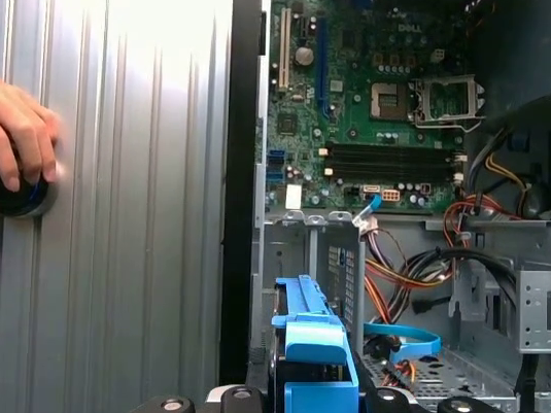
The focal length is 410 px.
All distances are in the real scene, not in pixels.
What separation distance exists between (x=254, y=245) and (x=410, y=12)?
335 mm

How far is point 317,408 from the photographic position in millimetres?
111

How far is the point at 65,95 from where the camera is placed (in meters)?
0.442

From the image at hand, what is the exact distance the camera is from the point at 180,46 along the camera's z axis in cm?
45.2

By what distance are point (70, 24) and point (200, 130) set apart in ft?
0.601

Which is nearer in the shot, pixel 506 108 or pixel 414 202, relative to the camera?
pixel 506 108

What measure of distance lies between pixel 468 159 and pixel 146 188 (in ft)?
1.169

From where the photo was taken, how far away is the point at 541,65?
34.0 cm

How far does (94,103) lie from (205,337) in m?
0.281

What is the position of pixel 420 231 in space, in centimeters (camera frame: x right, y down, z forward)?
(16.1, 2.8, 45.2)

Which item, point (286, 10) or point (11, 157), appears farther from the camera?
point (286, 10)

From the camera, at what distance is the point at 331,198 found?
0.433 metres

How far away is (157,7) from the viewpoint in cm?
45.2

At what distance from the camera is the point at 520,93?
366mm

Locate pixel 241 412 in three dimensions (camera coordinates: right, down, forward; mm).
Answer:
(-8, 51, 100)

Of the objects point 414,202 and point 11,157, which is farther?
point 414,202

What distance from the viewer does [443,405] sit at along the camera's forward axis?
10.4cm

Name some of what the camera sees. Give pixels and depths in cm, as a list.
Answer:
- round black knob (9,188): 37.9 cm
